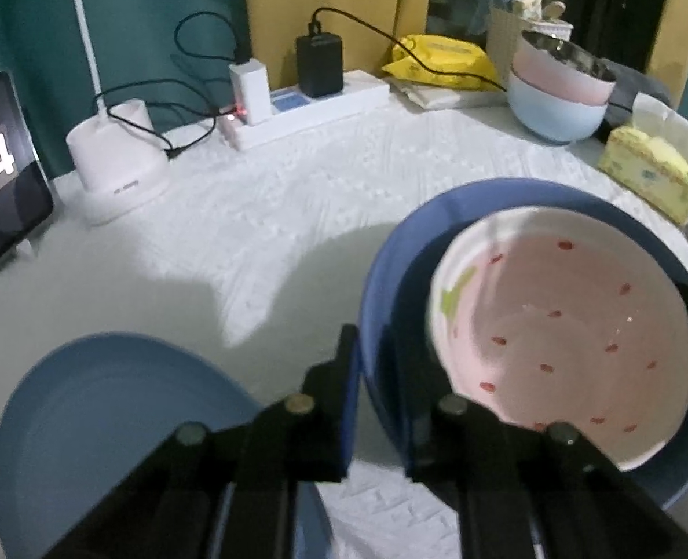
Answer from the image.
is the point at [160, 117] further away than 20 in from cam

No.

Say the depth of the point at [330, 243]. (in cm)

24.8

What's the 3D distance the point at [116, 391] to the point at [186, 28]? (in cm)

34.6

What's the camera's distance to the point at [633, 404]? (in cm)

10.6

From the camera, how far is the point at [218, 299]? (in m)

0.221

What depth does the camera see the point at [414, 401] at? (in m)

0.081

